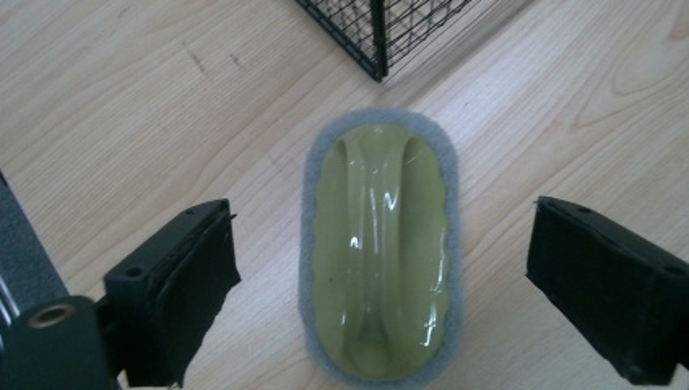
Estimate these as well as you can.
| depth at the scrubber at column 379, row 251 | 14.7 cm. |
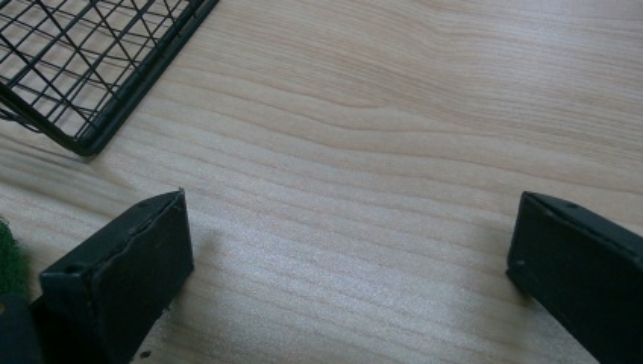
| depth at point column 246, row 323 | 9.0 cm. |
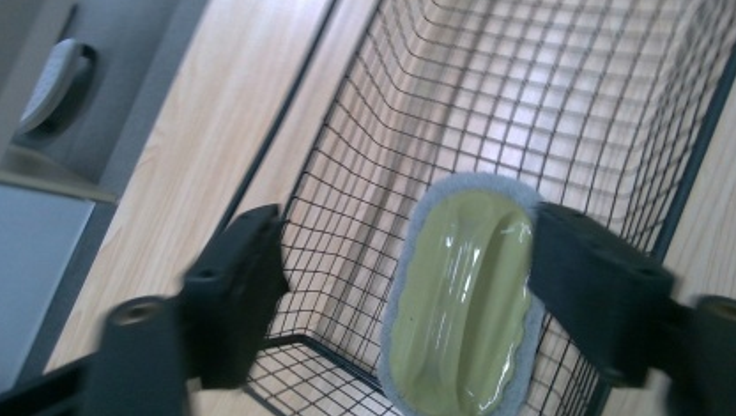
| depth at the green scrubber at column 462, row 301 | 17.0 cm. |
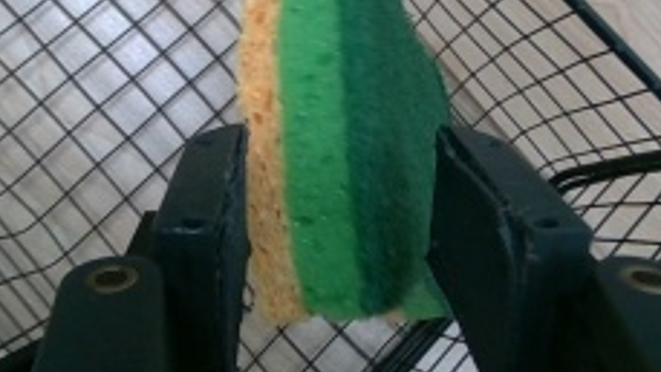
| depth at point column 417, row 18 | 21.8 cm. |
